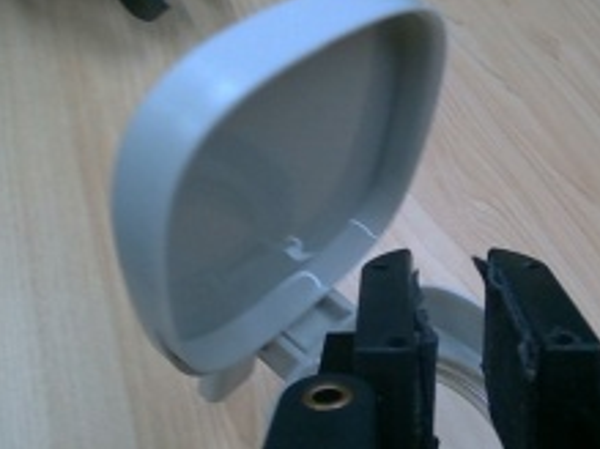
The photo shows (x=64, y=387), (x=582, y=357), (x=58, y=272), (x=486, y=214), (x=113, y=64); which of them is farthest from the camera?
(x=113, y=64)

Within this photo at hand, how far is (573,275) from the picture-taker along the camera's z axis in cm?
30.6

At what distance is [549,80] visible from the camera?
41.5 centimetres

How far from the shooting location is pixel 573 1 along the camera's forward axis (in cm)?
49.5

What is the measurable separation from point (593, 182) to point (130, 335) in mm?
281

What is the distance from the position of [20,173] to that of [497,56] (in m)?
0.31

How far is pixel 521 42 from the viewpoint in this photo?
441mm

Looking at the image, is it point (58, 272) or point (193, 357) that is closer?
point (193, 357)

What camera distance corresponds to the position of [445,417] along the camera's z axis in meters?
0.25

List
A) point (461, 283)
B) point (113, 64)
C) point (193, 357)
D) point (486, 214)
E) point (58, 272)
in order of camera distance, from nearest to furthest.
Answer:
1. point (193, 357)
2. point (58, 272)
3. point (461, 283)
4. point (486, 214)
5. point (113, 64)

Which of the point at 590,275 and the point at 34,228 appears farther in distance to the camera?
the point at 590,275

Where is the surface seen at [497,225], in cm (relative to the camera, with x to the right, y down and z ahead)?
(11.0, 0.1, 32.1)

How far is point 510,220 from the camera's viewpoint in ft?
1.06

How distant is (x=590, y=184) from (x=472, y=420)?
0.19 metres

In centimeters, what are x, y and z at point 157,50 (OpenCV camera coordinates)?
(-8.1, -10.1, 37.3)

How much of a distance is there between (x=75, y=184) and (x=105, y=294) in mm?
64

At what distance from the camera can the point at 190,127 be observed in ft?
0.26

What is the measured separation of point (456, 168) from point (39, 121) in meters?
0.22

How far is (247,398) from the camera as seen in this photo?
24.5 centimetres

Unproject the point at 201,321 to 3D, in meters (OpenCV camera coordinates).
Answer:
(-0.021, 0.021, 0.133)

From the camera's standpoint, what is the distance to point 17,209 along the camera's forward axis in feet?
0.95

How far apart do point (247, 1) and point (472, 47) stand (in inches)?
6.29

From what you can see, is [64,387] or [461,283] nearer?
[64,387]
